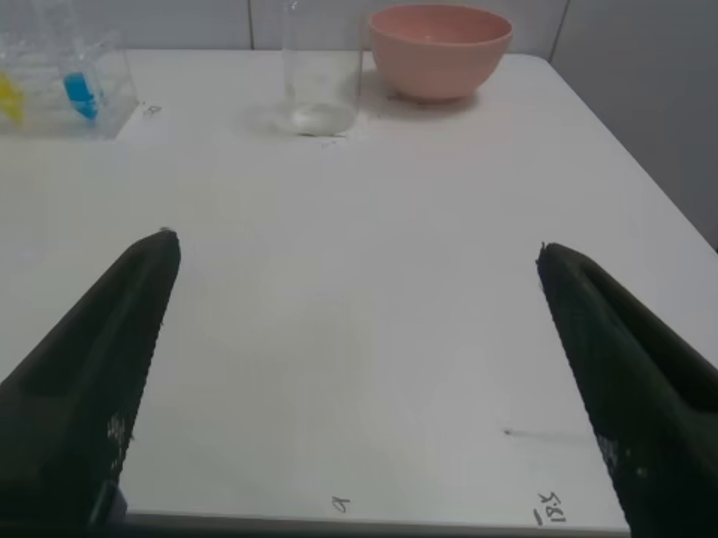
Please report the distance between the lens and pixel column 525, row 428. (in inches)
10

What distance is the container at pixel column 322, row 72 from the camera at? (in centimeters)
59

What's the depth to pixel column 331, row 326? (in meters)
0.29

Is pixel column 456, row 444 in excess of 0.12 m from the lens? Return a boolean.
true

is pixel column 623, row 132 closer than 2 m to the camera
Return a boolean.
true

